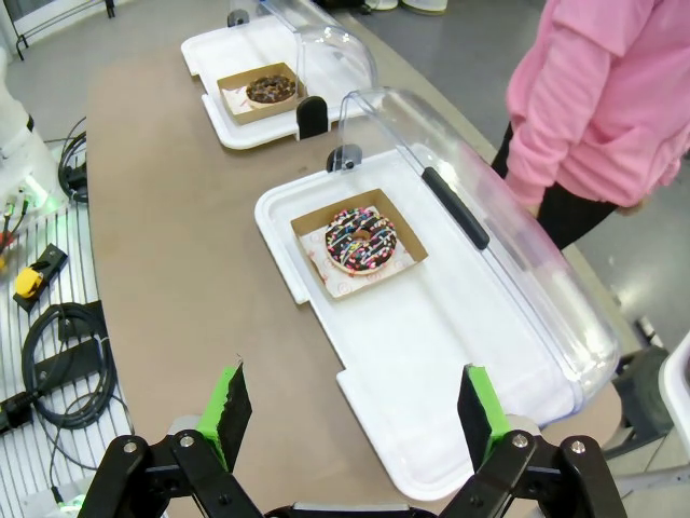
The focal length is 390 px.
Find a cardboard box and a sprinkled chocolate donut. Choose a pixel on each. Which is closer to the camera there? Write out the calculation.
Cardboard box: at (309, 226), depth ≈ 52.9 cm
Sprinkled chocolate donut: at (274, 89), depth ≈ 66.4 cm
Compare the depths: 52.9 < 66.4
Closer to the camera: cardboard box
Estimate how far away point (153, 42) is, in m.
2.196
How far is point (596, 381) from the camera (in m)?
0.281
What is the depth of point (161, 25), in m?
2.338
